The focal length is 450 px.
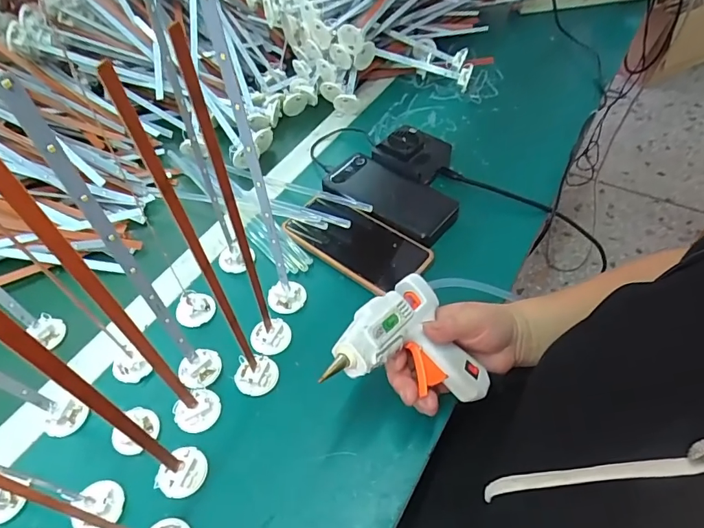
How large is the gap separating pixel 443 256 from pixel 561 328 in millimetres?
199

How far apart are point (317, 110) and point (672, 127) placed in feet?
5.239

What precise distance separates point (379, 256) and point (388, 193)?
3.43 inches

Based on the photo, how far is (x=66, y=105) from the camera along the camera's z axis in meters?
0.613

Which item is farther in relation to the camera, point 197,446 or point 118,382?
point 118,382

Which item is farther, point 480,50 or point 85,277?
point 480,50

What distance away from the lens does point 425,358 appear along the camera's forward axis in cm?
34.6

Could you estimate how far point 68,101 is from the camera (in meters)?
0.613

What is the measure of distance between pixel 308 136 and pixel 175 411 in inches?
15.96

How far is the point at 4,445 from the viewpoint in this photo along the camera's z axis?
15.39 inches

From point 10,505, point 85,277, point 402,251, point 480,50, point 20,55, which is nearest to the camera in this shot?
point 85,277

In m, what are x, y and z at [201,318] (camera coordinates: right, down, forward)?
(-0.150, 0.055, 0.449)

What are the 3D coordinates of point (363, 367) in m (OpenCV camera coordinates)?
(0.007, 0.070, 0.299)

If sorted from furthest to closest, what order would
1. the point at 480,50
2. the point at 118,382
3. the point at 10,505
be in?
the point at 480,50
the point at 118,382
the point at 10,505

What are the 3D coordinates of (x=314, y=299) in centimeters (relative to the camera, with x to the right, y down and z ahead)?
(-3.9, 3.8, 47.1)

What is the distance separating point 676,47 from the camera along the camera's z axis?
5.353ft

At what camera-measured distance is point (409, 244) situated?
0.495m

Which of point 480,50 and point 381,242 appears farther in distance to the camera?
point 480,50

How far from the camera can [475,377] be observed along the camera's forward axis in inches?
14.01

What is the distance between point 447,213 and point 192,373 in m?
0.316

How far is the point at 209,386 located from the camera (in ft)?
1.347

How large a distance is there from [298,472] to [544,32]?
79.8cm

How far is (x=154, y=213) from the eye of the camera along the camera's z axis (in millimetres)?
579
